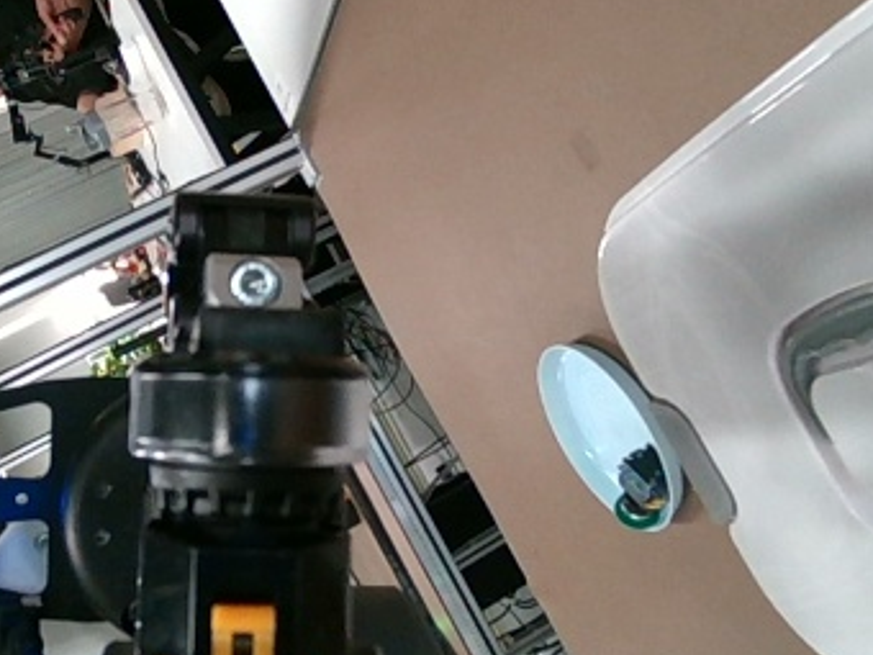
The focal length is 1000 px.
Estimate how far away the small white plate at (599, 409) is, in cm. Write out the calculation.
Physical size ≈ 18.2 cm
Edges: (563, 344), (659, 528)
Size in the image = sqrt((659 - 563)^2 + (528 - 344)^2) = 208 px
Distance = focal length * physical size / size in the image = 1000 * 18.2 / 208 = 87.5 cm
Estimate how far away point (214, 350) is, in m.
0.143
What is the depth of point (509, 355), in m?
1.059
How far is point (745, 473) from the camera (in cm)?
42.3
